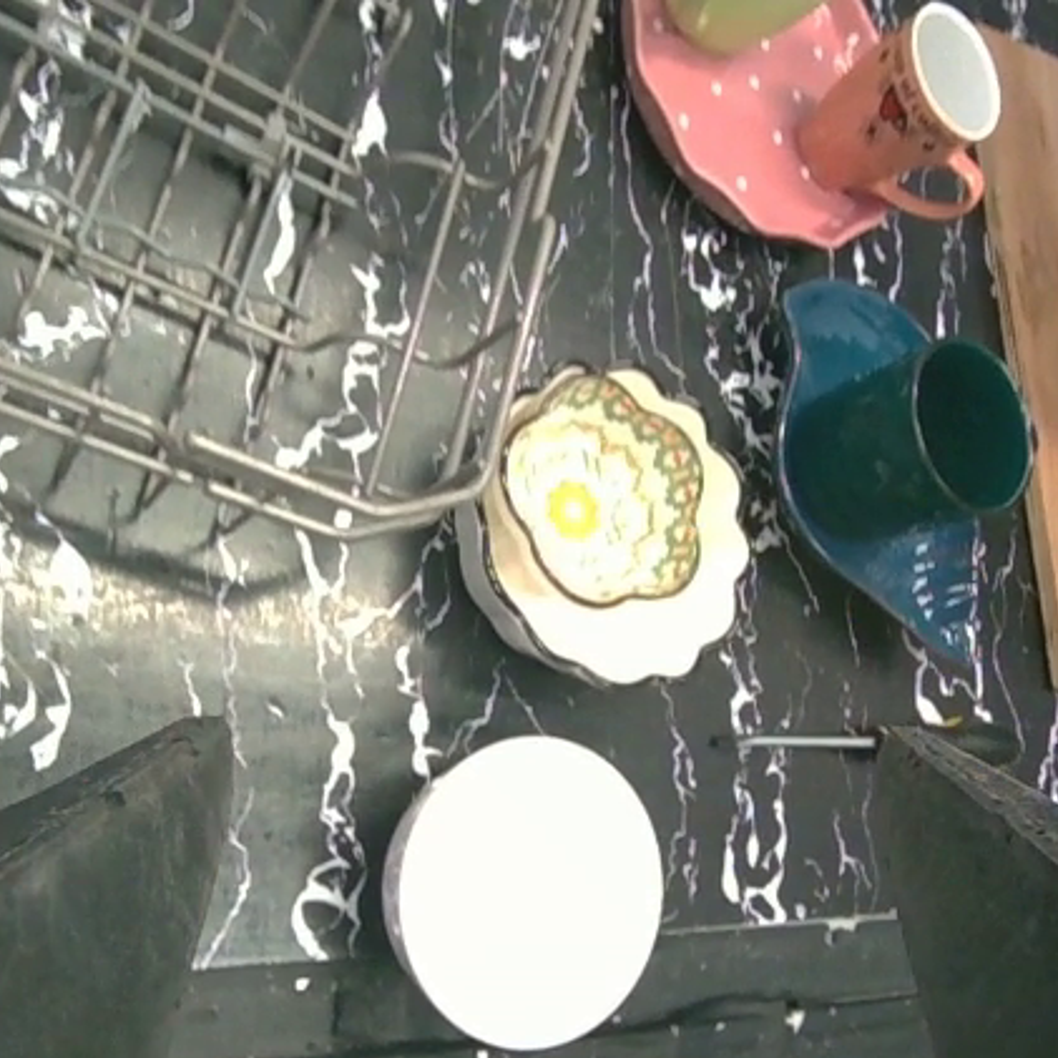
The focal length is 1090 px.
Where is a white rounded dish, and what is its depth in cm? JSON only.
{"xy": [521, 855], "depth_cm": 39.7}
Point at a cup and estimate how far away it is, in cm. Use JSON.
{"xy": [908, 111], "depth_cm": 53.4}
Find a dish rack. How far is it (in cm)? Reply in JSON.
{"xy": [219, 114], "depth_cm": 43.0}
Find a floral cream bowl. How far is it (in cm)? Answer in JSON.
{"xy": [604, 551], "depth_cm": 47.5}
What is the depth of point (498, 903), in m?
0.39
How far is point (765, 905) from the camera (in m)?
0.52
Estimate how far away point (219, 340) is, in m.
0.42
